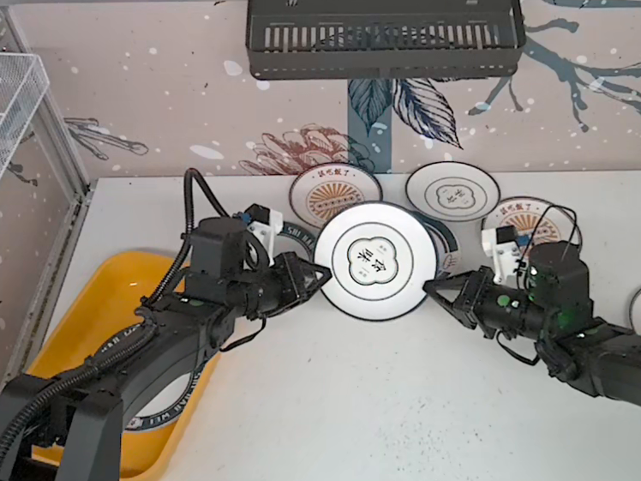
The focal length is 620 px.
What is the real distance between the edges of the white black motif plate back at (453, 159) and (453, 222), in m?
0.149
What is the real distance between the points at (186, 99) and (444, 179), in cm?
50.9
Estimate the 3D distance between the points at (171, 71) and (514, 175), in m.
0.670
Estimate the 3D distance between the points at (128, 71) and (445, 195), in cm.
61.4
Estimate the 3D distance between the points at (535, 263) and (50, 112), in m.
0.891
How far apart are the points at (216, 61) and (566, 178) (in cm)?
70.7
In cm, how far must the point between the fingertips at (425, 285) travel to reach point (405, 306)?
4.1
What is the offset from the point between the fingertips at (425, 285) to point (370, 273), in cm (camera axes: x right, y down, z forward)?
-7.6, -1.6, 1.3
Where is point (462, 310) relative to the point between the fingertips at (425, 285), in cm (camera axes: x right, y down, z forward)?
3.5, 2.4, -8.8
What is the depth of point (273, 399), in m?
0.946
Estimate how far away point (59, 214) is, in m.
1.226
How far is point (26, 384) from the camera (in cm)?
48.3
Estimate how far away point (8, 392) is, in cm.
47.7
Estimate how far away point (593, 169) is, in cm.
124.8
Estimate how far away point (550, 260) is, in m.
0.714
